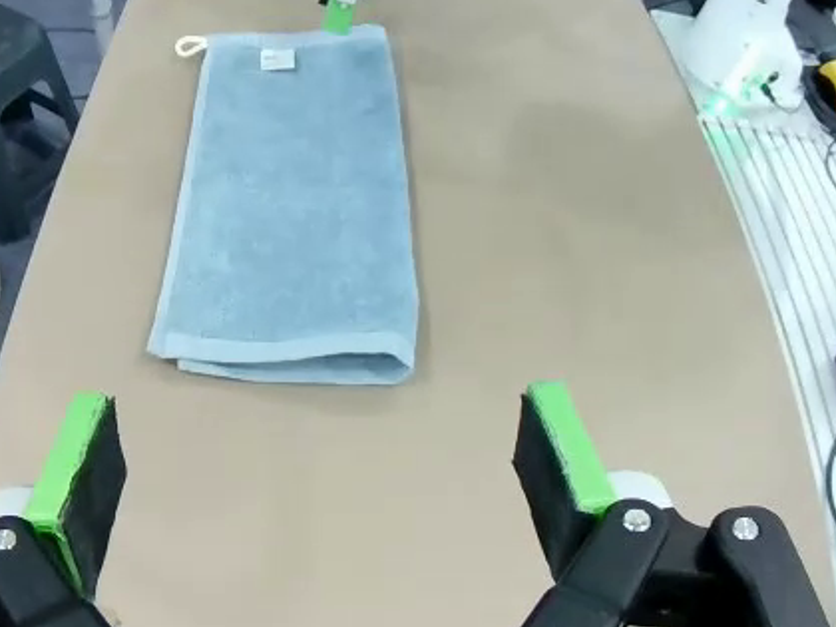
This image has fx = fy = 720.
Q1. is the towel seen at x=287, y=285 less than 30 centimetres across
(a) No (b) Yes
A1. (b)

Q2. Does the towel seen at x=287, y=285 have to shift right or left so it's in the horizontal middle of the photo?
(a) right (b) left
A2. (a)

